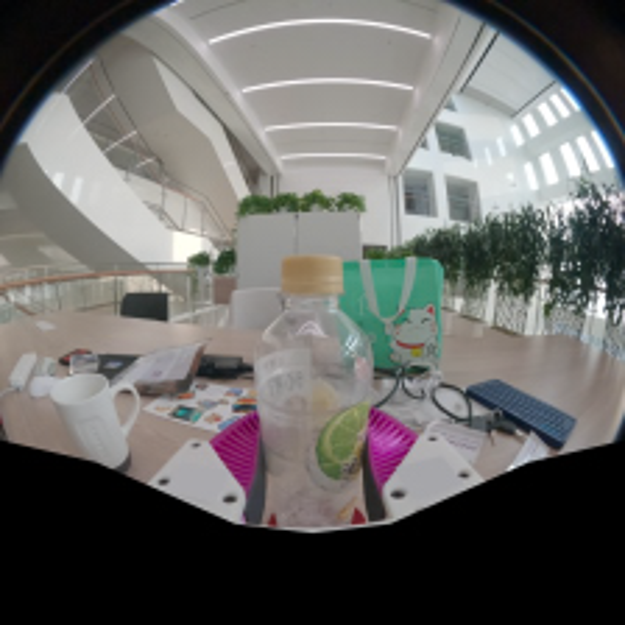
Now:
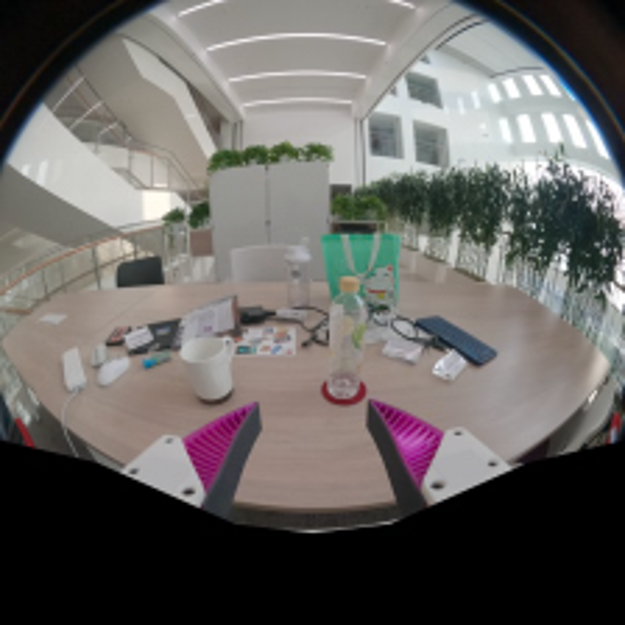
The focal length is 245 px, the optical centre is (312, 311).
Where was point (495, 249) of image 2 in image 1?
[534, 300]
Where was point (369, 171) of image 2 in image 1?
[404, 231]
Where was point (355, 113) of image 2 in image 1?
[389, 169]
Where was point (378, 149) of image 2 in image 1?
[412, 208]
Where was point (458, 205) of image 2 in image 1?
[495, 255]
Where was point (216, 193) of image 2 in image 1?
[243, 240]
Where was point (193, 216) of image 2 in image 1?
[219, 261]
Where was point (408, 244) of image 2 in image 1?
[444, 305]
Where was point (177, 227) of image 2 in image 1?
[202, 271]
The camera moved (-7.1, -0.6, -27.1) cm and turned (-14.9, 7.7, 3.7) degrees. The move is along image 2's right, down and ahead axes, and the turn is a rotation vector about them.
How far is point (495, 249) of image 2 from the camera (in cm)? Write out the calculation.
Match in image 1: (534, 300)
Lens distortion: too large to triangulate
Estimated depth ≈ 228.8 cm
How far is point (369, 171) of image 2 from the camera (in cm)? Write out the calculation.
Match in image 1: (404, 231)
Lens distortion: too large to triangulate
Estimated depth ≈ 627.6 cm
